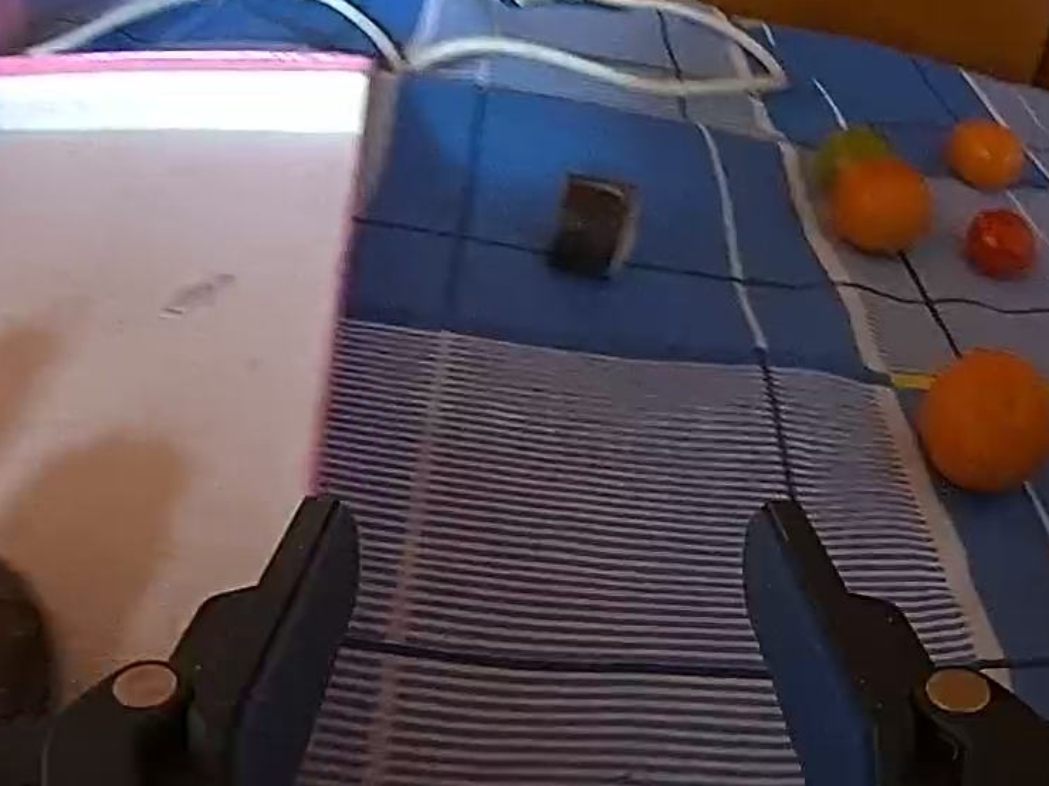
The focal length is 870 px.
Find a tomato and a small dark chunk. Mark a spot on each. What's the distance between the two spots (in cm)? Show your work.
Tomato: pixel (1000, 243), depth ~ 31.5 cm
Small dark chunk: pixel (595, 224), depth ~ 26.8 cm
Gap in the image plane ~ 16.6 cm
Depth gap = 31.5 - 26.8 = 4.7 cm
Straight-line distance = sqrt(gap in the image plane**2 + depth gap**2) = sqrt(16.6**2 + 4.7**2) = 17.3 cm
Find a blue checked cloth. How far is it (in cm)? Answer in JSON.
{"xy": [599, 477], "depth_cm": 21.0}
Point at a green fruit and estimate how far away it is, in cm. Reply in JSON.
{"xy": [848, 151], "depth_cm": 33.8}
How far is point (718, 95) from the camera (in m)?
0.403
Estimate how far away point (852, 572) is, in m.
0.192
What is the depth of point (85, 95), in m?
0.296
